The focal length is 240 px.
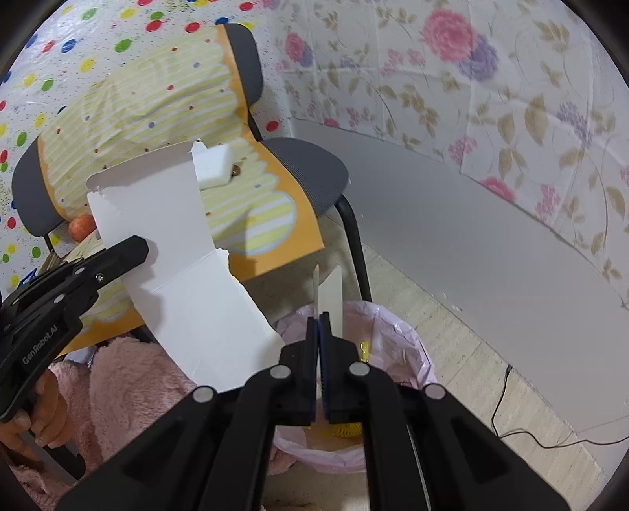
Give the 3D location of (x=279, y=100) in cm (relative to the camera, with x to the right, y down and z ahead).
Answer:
(-12.3, -59.8, 72.2)

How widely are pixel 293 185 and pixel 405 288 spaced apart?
551mm

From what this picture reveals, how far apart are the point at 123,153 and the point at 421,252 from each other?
805 millimetres

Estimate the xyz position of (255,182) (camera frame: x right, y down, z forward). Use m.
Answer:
(-0.084, -0.121, 0.330)

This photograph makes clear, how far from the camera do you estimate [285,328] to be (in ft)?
1.260

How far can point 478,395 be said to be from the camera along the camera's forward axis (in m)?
0.459

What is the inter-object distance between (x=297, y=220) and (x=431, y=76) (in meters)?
0.377

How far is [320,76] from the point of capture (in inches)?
20.74

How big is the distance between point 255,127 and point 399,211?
43.1 centimetres

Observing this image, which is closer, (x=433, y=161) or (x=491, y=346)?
(x=433, y=161)

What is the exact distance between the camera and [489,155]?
1.020 ft

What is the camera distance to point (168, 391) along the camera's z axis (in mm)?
196

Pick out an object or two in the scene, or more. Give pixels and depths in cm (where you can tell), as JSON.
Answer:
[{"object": "fluffy pink garment", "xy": [129, 377], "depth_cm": 17.6}, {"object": "white card scrap", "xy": [331, 298]}, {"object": "grey wall panel", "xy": [471, 220], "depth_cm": 42.3}, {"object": "black cable", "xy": [540, 445]}, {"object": "pink bag", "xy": [397, 341], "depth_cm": 36.2}, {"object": "chair", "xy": [311, 168], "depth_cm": 32.3}]

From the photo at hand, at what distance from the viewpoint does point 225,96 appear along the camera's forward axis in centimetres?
42.3

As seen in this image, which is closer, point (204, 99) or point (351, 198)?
point (204, 99)

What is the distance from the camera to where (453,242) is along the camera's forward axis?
0.502 meters

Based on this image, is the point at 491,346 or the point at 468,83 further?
the point at 491,346

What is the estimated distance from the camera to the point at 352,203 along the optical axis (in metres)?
0.783
